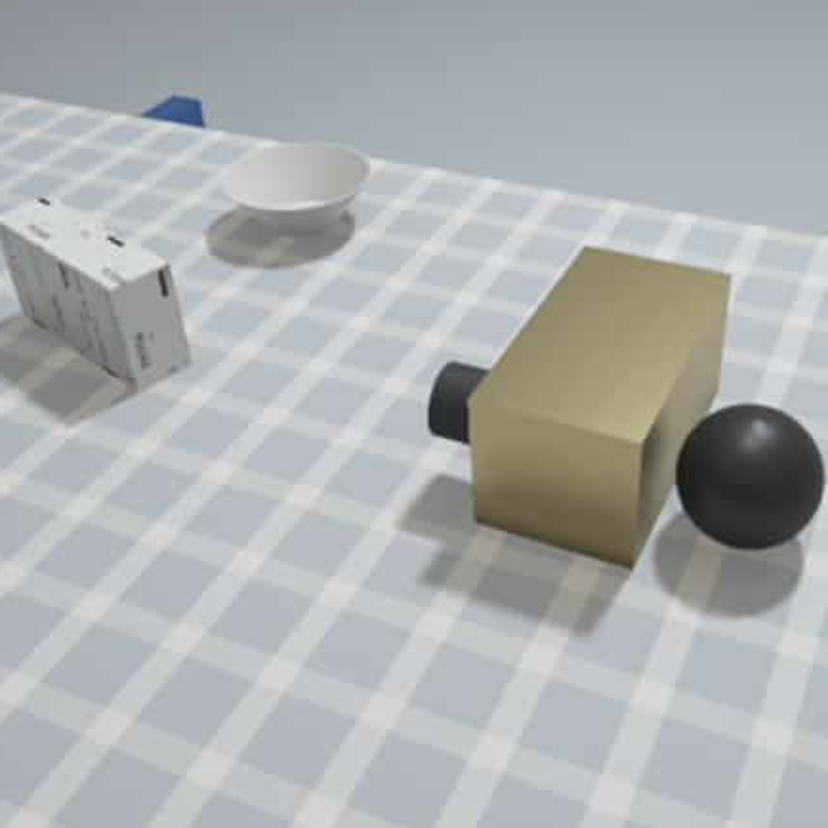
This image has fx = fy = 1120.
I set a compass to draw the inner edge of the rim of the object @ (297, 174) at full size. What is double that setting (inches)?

3.3

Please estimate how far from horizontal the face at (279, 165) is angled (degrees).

51

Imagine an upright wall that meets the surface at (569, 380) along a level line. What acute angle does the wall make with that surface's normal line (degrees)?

0

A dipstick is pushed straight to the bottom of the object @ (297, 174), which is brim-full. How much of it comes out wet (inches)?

1.1

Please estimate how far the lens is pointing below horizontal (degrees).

38

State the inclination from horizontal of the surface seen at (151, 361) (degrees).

90

